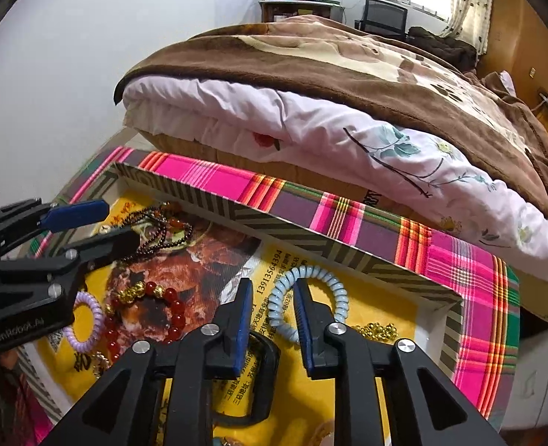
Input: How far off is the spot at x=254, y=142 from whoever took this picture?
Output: 475mm
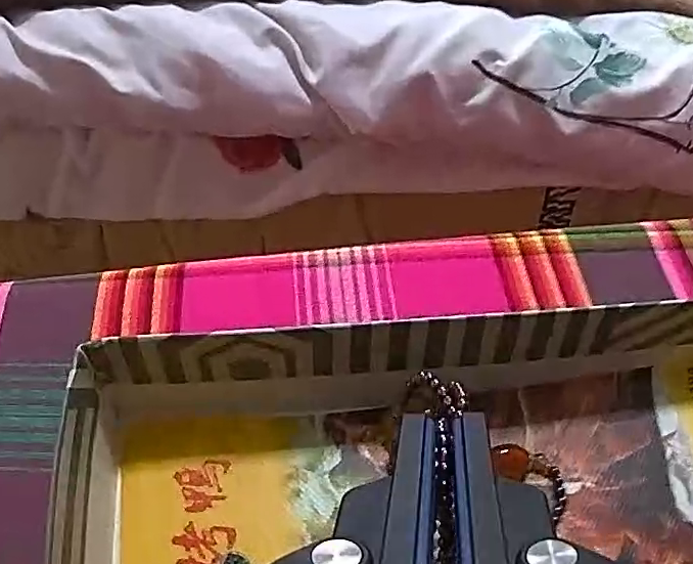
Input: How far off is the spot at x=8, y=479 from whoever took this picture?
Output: 165mm
